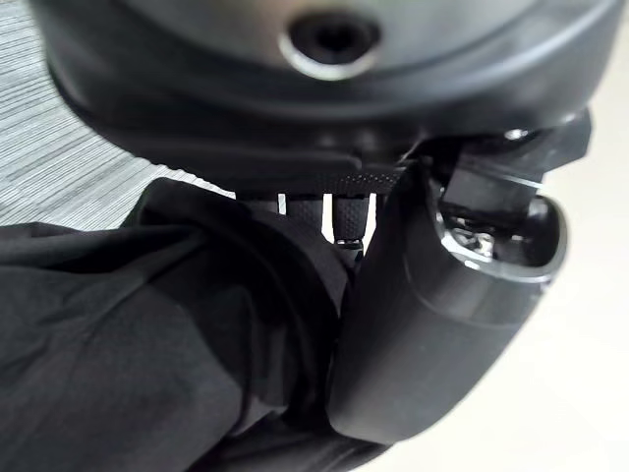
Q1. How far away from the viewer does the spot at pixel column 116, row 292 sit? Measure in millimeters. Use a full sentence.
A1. Along the camera's viewing axis, the spot at pixel column 116, row 292 is 81 mm out.

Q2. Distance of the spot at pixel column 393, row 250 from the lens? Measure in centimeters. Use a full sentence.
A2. The z-distance from the camera to the spot at pixel column 393, row 250 is 6.4 cm.

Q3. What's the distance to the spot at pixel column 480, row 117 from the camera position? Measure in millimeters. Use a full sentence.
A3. The estimated depth of the spot at pixel column 480, row 117 from the camera is 57 mm.

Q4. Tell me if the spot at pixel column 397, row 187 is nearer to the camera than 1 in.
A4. No

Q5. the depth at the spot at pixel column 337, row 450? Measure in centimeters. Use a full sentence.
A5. Measured from the camera, the spot at pixel column 337, row 450 is 9.1 cm away.

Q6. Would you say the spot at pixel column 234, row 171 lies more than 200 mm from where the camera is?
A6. No

